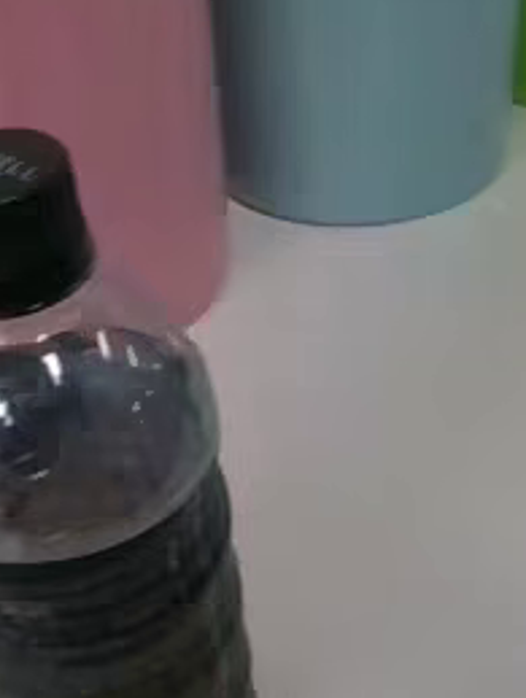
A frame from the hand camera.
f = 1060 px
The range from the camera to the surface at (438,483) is 35.3 cm.
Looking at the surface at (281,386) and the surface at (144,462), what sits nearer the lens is the surface at (144,462).
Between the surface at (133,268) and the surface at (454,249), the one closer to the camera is the surface at (133,268).
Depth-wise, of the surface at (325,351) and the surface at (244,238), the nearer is the surface at (325,351).
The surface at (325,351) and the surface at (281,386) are 2.7 cm apart.
